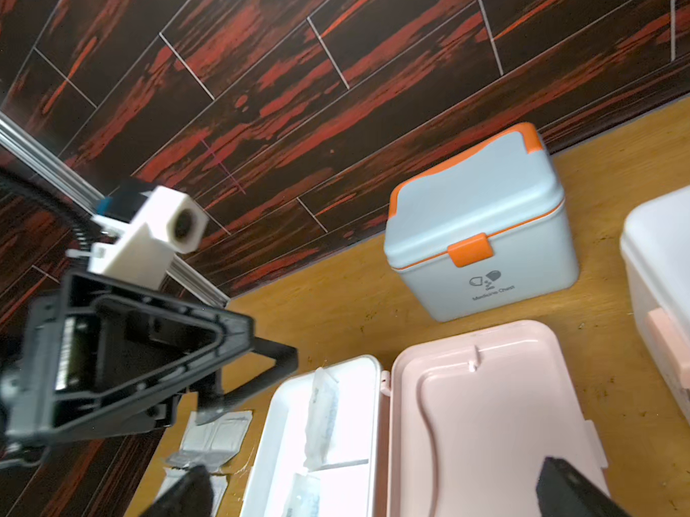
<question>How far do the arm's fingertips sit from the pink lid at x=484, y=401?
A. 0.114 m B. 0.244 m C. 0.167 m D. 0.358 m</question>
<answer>B. 0.244 m</answer>
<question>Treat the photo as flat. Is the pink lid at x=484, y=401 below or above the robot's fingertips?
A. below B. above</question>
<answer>B. above</answer>
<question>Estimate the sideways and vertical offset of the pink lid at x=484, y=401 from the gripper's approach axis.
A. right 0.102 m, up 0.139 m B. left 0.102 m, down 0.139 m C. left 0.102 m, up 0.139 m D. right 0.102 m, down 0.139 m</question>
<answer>D. right 0.102 m, down 0.139 m</answer>
